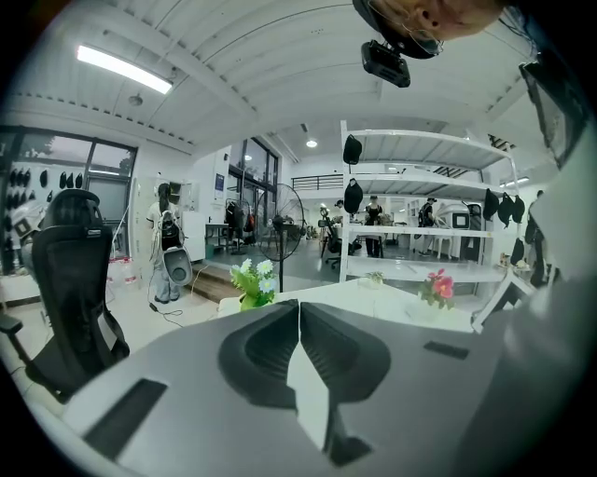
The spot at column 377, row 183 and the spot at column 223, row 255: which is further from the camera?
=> The spot at column 223, row 255
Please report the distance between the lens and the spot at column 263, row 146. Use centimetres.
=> 563 cm
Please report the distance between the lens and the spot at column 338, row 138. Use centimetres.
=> 558 cm
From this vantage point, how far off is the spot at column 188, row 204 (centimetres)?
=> 227 cm
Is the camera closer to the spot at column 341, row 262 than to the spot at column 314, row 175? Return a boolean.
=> True
